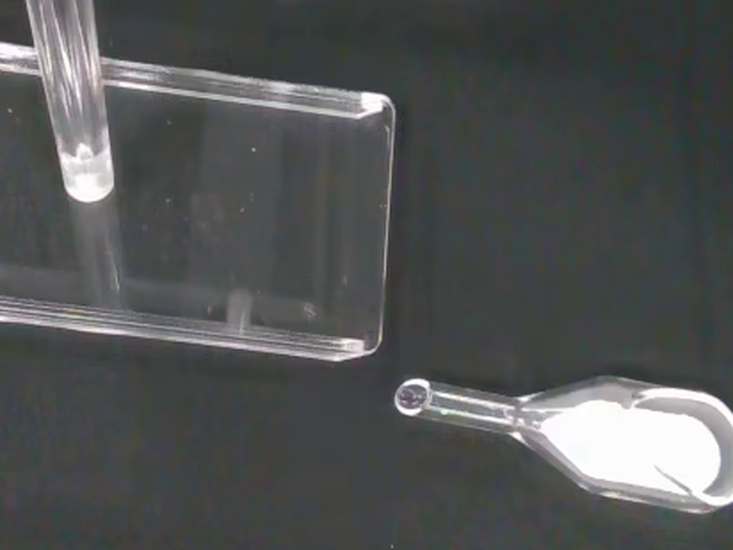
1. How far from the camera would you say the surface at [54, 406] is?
32.4 centimetres
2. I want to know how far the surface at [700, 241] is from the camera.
38.4 centimetres
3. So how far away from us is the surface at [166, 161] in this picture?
36.2 centimetres
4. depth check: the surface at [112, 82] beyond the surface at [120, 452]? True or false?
true
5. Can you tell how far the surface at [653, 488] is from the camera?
34.3 centimetres
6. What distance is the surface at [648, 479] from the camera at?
34.3 centimetres
